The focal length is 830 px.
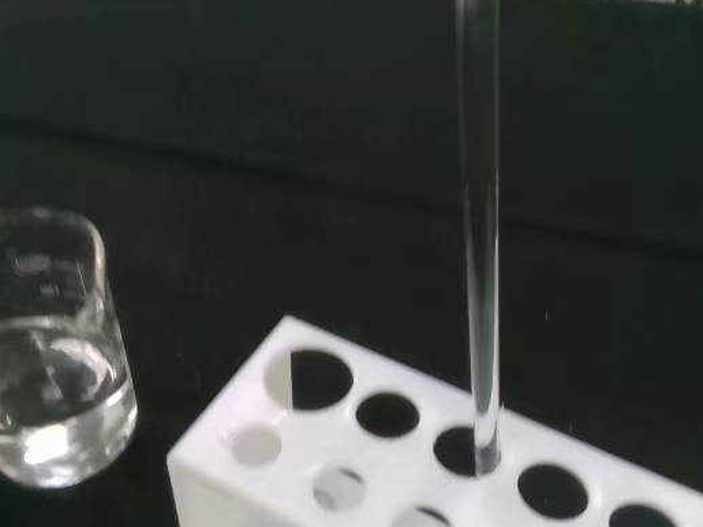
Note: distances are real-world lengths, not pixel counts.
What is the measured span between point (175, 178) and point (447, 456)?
0.31m

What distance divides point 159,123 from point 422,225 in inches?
7.89

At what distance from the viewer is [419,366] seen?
409 millimetres

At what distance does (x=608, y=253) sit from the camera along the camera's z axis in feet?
1.55

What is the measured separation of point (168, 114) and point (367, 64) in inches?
6.12

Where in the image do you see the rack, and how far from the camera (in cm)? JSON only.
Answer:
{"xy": [321, 489], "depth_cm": 26.0}

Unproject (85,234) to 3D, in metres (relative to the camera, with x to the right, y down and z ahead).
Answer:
(-0.106, -0.012, 0.334)

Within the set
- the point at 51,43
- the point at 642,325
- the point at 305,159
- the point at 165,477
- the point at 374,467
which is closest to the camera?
the point at 374,467

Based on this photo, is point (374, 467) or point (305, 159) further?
point (305, 159)

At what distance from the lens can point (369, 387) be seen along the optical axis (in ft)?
0.94

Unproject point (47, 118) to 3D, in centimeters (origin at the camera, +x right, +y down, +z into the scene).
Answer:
(-20.5, -9.8, 56.3)

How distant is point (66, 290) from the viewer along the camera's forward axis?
1.196 ft

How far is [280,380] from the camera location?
29.1 cm

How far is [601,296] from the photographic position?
44.7cm

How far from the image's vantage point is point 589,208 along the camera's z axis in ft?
1.65

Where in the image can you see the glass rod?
(478,205)

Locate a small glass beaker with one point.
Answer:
(29, 347)

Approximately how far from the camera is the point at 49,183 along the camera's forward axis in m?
0.51

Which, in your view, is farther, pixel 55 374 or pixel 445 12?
pixel 445 12

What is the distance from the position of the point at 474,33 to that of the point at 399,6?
564mm
